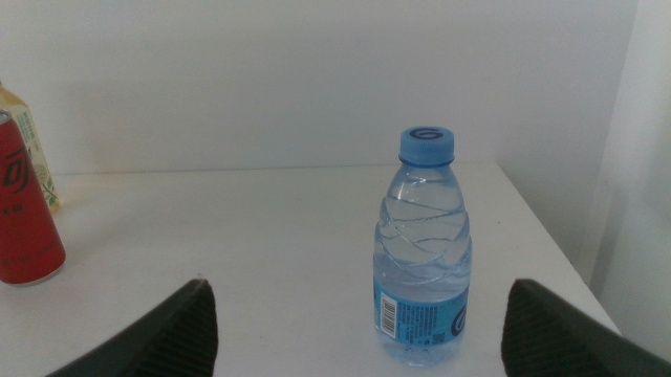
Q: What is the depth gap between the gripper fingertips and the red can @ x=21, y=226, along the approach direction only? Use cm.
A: Roughly 27.4 centimeters ahead of the tips.
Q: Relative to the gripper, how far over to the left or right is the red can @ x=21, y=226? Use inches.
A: For the red can @ x=21, y=226: 11.0 inches to the left.
